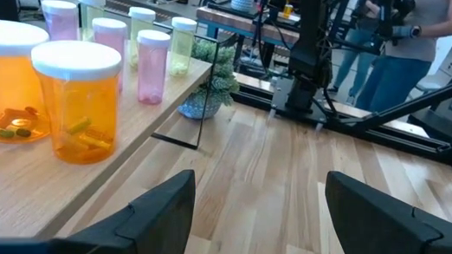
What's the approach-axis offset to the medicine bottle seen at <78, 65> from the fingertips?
In the pointing direction, the distance still to close between the jaws and the medicine bottle seen at <78, 65> is 54 mm.
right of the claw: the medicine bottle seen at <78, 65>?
No.
